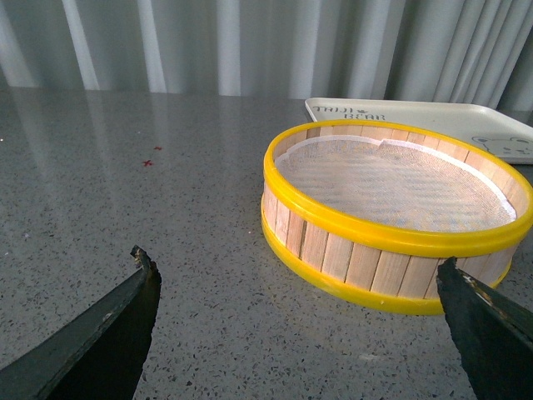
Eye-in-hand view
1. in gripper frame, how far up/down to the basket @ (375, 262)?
0.071 m down
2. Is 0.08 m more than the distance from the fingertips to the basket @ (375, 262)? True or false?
false
